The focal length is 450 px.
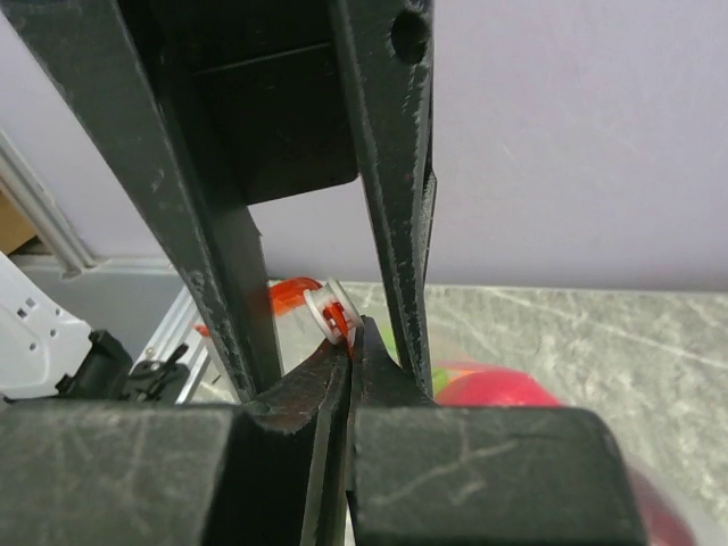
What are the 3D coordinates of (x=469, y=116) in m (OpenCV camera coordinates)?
(0.103, -0.164, 0.475)

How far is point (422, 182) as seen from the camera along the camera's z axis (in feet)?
0.310

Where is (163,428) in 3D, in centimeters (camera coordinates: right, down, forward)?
(-1.5, 1.2, 3.3)

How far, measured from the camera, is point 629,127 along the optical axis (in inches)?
18.04

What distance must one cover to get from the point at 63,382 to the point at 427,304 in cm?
39.2

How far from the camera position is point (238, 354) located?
0.100 m

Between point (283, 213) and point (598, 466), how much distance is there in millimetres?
602

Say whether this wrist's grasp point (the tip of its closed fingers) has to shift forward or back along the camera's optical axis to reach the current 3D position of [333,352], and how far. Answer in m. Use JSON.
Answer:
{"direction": "back", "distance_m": 0.042}

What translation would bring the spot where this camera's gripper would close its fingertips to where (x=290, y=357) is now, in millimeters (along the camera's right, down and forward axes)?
(-93, 86, 389)

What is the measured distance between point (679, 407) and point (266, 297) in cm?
47.6

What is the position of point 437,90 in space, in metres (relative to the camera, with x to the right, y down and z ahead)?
(0.067, -0.186, 0.460)

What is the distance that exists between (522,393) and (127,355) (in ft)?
1.271

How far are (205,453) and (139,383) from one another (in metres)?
0.563

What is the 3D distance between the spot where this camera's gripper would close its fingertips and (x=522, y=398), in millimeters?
354

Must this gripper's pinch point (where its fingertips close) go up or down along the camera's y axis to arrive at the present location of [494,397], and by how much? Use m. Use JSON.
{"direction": "down", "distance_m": 0.110}

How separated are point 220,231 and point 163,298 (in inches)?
23.71

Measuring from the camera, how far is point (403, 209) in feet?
0.308

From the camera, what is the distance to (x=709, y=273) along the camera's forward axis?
1.863 feet

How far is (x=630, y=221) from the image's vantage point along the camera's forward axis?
1.742ft

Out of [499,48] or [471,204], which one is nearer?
[499,48]

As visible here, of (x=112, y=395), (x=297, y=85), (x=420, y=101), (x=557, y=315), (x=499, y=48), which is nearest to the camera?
(x=420, y=101)

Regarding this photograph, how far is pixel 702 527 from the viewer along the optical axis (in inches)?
14.33

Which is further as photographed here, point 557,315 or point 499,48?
point 557,315

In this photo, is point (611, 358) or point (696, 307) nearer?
point (611, 358)

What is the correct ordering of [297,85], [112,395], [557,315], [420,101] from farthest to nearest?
1. [557,315]
2. [112,395]
3. [297,85]
4. [420,101]

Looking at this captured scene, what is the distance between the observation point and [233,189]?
120mm

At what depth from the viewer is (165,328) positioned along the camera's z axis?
593 millimetres
